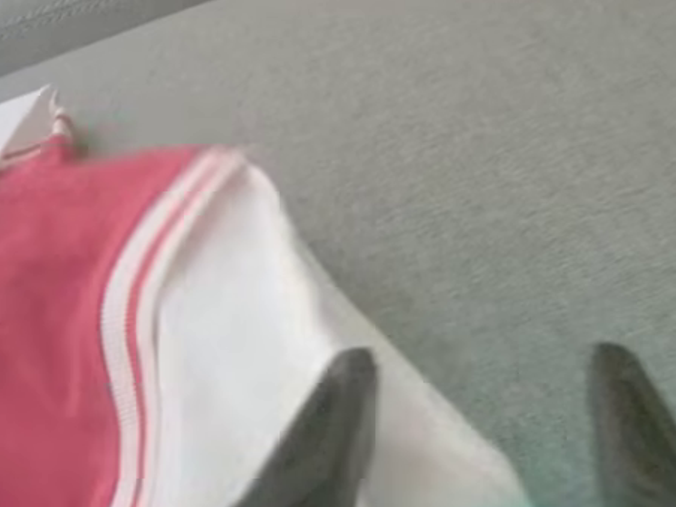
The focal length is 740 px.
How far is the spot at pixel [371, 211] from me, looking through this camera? Depth: 22.0 cm.
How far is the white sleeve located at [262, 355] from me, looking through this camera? Depth: 15.8 cm.
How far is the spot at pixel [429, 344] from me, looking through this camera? Depth: 18.2 cm.
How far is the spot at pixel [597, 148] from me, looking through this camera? Depth: 21.2 cm.
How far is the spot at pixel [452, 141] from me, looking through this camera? Depth: 23.3 cm.
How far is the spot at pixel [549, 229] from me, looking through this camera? Depth: 19.6 cm.
